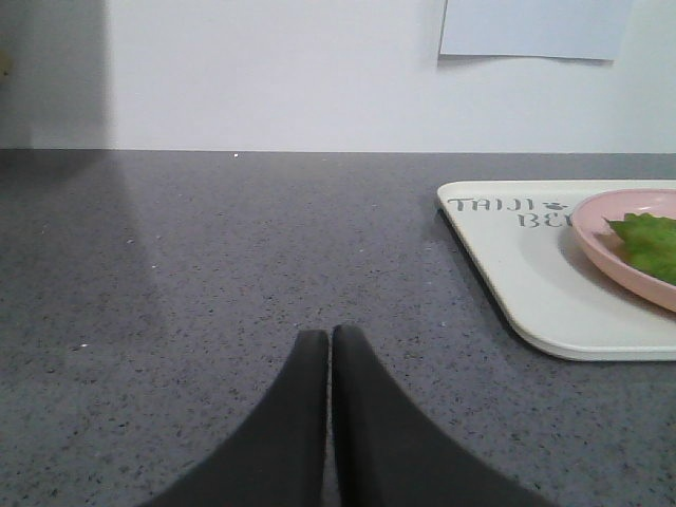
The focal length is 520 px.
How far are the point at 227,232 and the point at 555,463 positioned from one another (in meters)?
0.298

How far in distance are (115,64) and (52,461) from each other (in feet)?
1.696

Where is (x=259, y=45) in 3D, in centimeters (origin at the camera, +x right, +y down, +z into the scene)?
(-7.8, -21.9, 62.4)

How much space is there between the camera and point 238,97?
650mm

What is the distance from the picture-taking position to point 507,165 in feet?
2.063

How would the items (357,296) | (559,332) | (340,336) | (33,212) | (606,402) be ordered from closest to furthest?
(340,336)
(606,402)
(559,332)
(357,296)
(33,212)

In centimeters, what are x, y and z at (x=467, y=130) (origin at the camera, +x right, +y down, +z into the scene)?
(18.1, -12.7, 66.8)

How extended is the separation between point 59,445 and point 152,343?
0.076 metres

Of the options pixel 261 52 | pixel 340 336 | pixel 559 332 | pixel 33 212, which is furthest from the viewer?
pixel 261 52

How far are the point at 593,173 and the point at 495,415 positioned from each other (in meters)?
0.444

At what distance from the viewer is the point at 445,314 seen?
334 mm

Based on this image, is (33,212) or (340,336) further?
(33,212)

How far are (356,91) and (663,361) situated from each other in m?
0.456

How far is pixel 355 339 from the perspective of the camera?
0.363ft

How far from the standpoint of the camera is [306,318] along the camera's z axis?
32.6cm

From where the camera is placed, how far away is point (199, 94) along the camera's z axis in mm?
648

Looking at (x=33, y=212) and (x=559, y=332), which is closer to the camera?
(x=559, y=332)

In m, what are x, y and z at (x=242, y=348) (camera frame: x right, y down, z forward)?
(-0.047, 0.067, 0.297)

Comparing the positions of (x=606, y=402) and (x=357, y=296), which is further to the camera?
(x=357, y=296)

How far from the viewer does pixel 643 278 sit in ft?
1.059

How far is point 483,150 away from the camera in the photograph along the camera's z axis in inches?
26.74

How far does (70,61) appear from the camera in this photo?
623 mm

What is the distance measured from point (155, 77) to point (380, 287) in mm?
428
